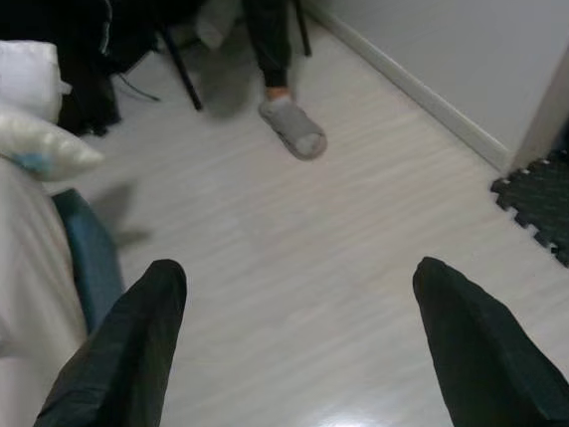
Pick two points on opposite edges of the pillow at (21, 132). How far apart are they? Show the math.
Actual size ≈ 7.1 cm
Endpoints: (10, 158), (29, 115)
Apparent size = √((29 − 10)² + (158 − 115)²) = 47 px
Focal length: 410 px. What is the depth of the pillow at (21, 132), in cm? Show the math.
Distance = focal length × actual size / apparent size = 410 × 7.1 / 47 = 61.9 cm
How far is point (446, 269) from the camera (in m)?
0.092
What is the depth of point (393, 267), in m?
0.841
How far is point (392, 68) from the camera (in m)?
1.098
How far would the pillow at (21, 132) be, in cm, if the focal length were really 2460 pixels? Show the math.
Distance = focal length × actual size / apparent size = 2460 × 7.1 / 47 = 371.6 cm
